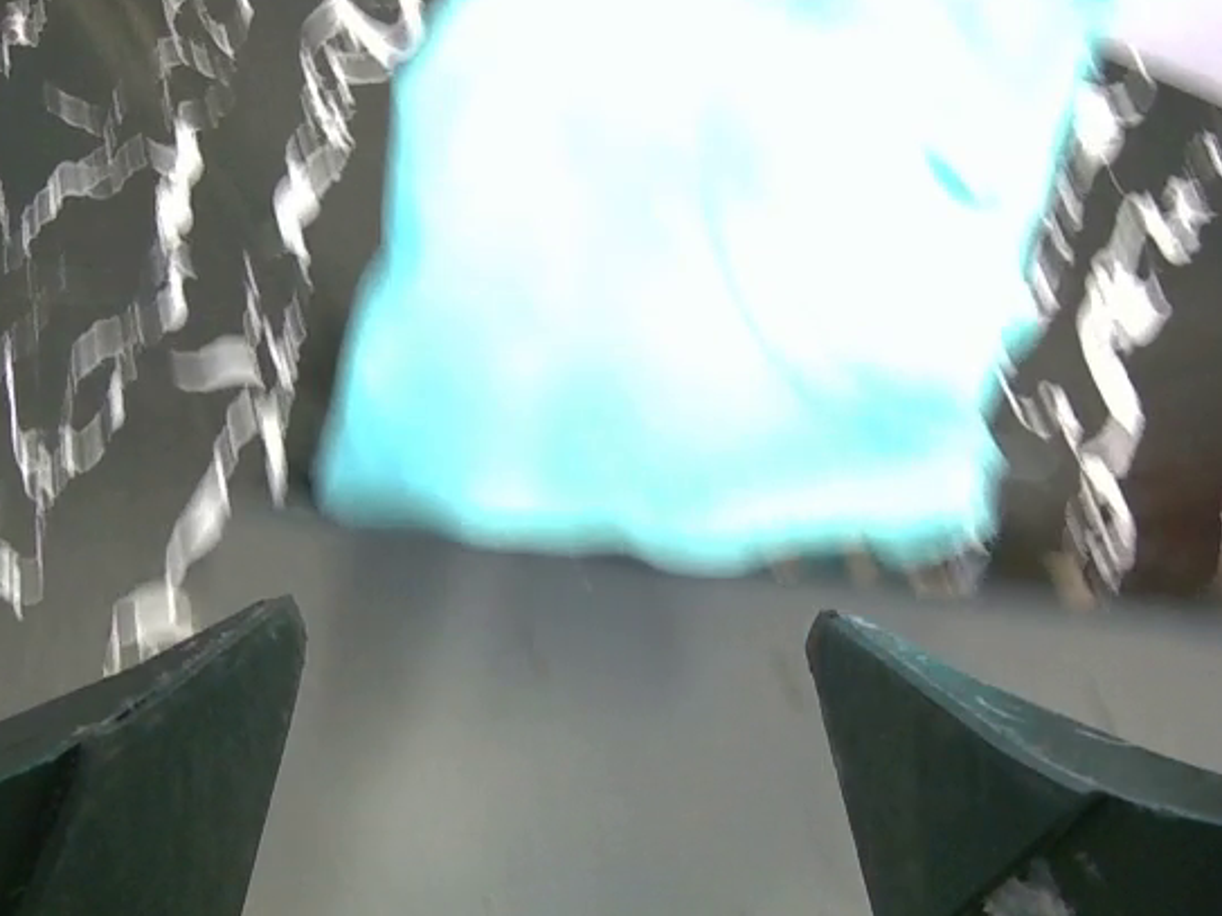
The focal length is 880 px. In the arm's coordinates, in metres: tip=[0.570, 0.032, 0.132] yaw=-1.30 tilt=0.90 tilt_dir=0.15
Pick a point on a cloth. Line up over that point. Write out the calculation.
Cloth: at (705, 262)
Going straight down, the gripper lands at: (522, 599)
Error right in the picture: about 0.053 m
Error up in the picture: about 0.095 m
Picture right, in the arm's axes = (cos(yaw), sin(yaw)) = (cos(-1.30), sin(-1.30)) = (0.267, -0.964)
Picture up, in the arm's axes = (-sin(yaw), cos(yaw)) = (0.964, 0.267)
Move = error right * picture right + error up * picture up = 0.053 * (0.267, -0.964) + 0.095 * (0.964, 0.267) = (0.106, -0.026) m
New position = tip + move = (0.570, 0.032) + (0.106, -0.026) = (0.676, 0.006) m
Length of the move = sqrt(0.106^2 + (-0.026)^2) = 0.109 m
Lined up already (within 0.02 m)? 0.109 >= 0.02, so no
